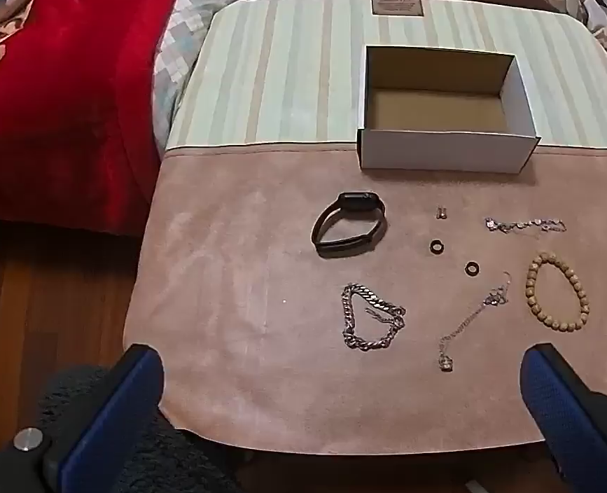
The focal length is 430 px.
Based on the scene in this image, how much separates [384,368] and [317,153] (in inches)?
9.56

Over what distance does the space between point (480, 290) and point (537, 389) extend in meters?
0.318

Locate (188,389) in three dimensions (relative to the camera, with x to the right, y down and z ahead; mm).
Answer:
(-112, 138, 389)

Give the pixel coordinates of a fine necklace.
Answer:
(472, 321)

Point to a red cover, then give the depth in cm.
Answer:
(24,110), 52.7 cm

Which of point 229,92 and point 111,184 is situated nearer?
point 229,92

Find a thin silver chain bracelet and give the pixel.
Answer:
(524, 226)

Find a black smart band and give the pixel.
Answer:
(349, 223)

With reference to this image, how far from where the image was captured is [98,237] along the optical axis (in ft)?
3.223

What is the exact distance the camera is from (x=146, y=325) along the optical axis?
1.370 ft

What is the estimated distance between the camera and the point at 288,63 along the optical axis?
1.733ft

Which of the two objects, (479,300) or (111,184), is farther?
(111,184)

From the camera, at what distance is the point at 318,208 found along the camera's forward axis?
1.460 feet

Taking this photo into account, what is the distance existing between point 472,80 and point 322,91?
186 millimetres

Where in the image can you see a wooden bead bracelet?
[557, 293]

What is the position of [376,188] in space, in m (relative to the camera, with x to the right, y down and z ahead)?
(0.077, -0.062, 0.447)

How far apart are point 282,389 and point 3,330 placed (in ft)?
3.123

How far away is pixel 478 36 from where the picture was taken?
1.691 feet

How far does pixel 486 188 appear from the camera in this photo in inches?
16.95

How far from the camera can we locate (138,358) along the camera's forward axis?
0.101 m

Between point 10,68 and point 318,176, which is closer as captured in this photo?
point 318,176

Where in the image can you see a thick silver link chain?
(372, 317)

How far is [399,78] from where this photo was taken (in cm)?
47.3
